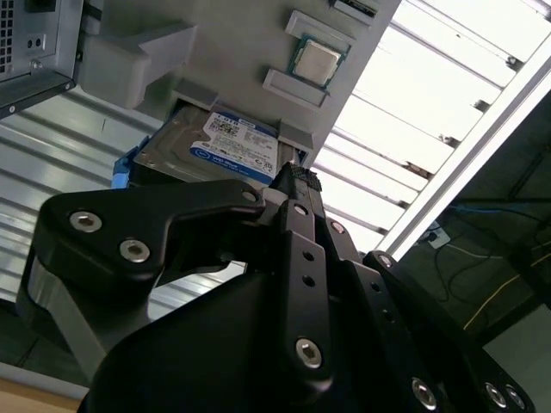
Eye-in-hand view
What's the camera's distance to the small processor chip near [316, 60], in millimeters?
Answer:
~281 mm
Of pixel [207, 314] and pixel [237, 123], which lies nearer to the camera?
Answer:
Pixel [207, 314]
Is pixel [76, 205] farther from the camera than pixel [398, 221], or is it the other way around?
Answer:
Pixel [398, 221]
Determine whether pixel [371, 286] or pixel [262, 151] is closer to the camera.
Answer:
Pixel [371, 286]
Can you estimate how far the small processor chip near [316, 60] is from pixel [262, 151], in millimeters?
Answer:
~92 mm
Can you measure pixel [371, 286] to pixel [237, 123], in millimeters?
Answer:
~220 mm
